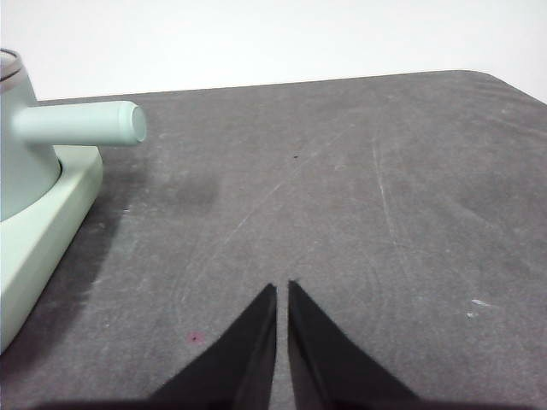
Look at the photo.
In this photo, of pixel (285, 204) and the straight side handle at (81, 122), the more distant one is pixel (285, 204).
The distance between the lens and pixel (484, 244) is 31.2cm.
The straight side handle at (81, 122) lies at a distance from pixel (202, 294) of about 14.5cm.
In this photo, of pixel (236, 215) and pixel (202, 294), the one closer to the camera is pixel (202, 294).
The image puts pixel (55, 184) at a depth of 30.8cm.
